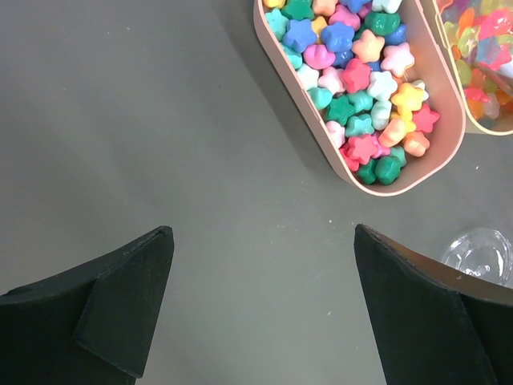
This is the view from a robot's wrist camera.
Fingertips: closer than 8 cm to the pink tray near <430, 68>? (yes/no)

No.

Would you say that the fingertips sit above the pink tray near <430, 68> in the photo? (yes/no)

No.

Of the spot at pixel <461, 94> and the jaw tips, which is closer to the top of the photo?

The spot at pixel <461, 94>.

